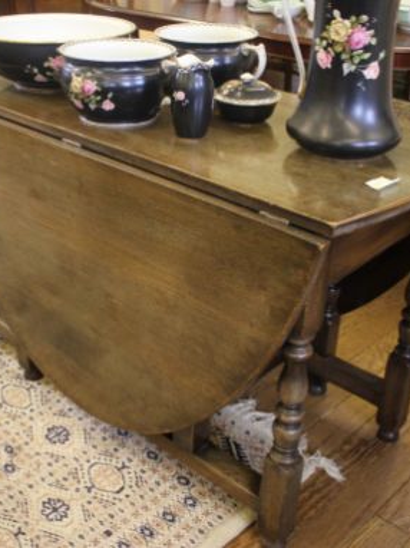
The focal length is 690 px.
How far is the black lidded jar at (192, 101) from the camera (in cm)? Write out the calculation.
Edges: (192, 54), (189, 139)
True size ≈ 13.6 cm
Size in the image = √((192 − 189)² + (139 − 54)²) = 85 px
Depth = focal length × true size / size in the image = 690 × 13.6 / 85 = 110.4 cm
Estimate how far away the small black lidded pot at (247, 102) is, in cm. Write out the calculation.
Edges: (214, 98), (279, 98)
True size ≈ 11.4 cm
Size in the image = 279 − 214 = 65 px
Depth = focal length × true size / size in the image = 690 × 11.4 / 65 = 121.0 cm
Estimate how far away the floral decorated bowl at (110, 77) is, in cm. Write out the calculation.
Edges: (59, 54), (176, 54)
True size ≈ 19.4 cm
Size in the image = 176 − 59 = 117 px
Depth = focal length × true size / size in the image = 690 × 19.4 / 117 = 114.4 cm
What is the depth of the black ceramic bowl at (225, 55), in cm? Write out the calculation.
Edges: (157, 38), (264, 45)
True size ≈ 19.9 cm
Size in the image = √((264 − 157)² + (45 − 38)²) = 107 px
Depth = focal length × true size / size in the image = 690 × 19.9 / 107 = 128.3 cm
